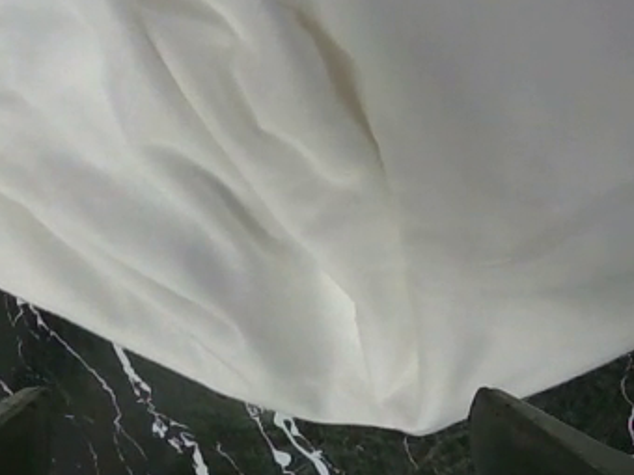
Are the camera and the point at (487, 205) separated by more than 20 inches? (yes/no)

no

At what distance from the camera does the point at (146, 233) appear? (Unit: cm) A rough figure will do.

about 23 centimetres

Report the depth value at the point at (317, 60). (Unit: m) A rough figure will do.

about 0.20 metres

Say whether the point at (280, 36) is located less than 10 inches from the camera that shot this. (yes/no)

yes

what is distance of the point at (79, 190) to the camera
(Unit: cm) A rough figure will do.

about 24 centimetres

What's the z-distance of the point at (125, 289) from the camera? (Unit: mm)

about 255 millimetres

